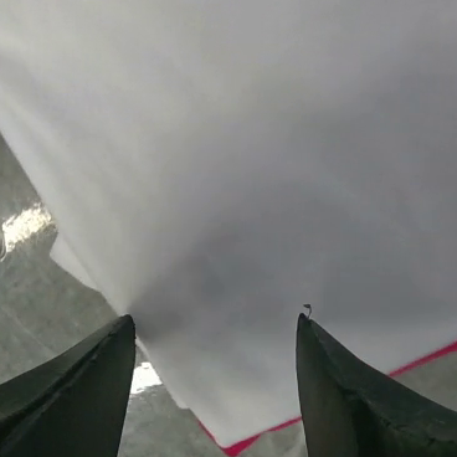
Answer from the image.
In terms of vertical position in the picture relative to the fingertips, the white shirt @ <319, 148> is further up.
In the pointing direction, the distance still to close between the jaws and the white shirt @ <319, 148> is 62 mm.
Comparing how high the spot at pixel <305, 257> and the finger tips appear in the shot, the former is higher.
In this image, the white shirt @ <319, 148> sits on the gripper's right.
